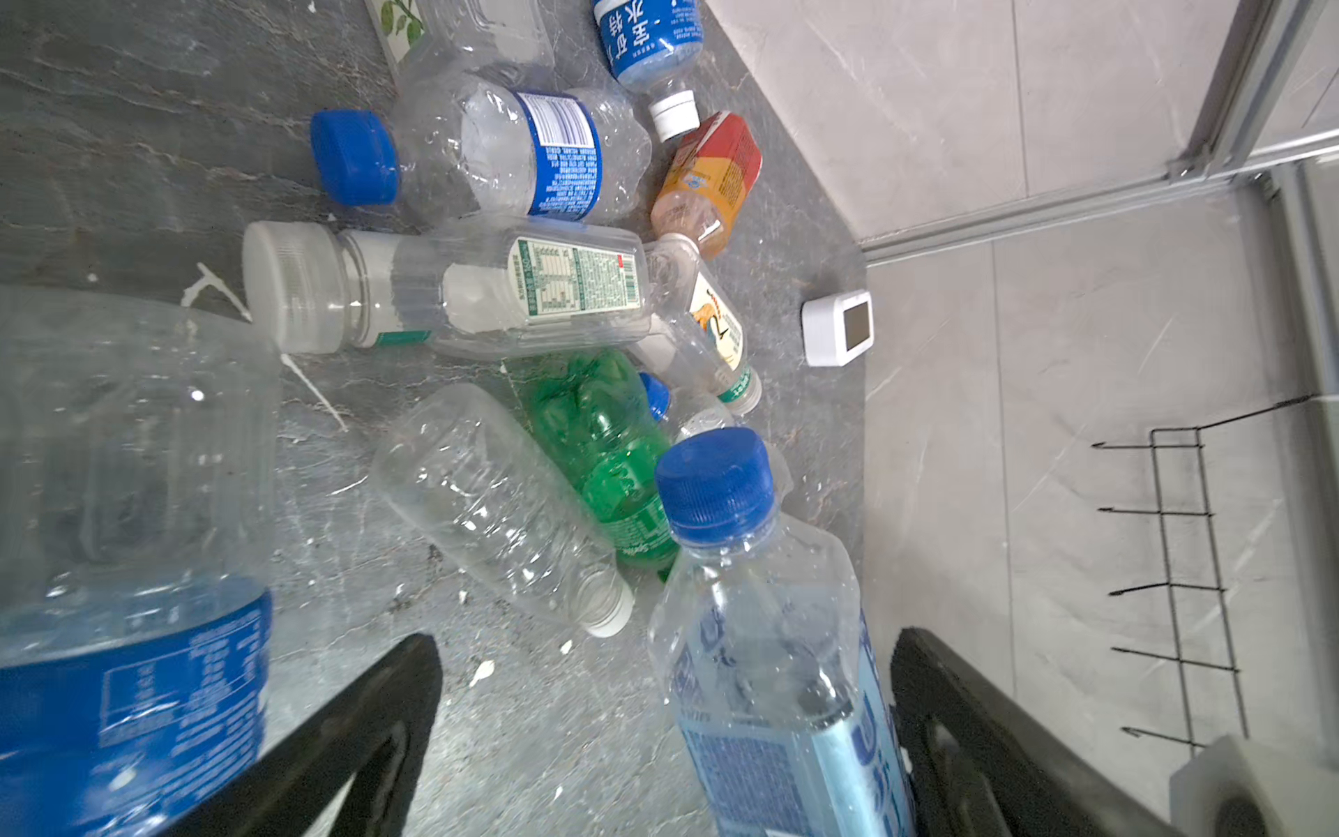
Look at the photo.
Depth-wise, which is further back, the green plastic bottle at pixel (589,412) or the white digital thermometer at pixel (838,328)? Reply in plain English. Probably the white digital thermometer.
